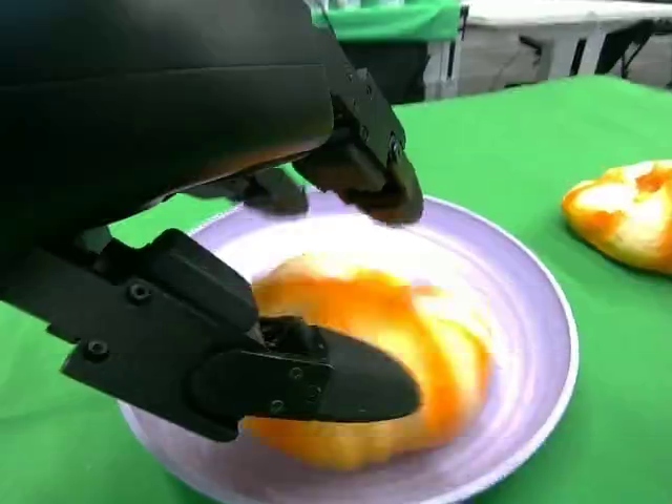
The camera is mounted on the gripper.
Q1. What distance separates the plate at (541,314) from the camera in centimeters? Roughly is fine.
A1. It's 19 centimetres away.

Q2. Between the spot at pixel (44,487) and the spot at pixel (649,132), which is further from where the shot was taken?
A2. The spot at pixel (649,132) is more distant.

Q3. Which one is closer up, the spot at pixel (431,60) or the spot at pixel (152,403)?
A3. The closer one is the spot at pixel (152,403).

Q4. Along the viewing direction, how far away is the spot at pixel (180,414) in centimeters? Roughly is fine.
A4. Roughly 8 centimetres.

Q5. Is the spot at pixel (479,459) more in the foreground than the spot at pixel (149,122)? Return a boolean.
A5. false

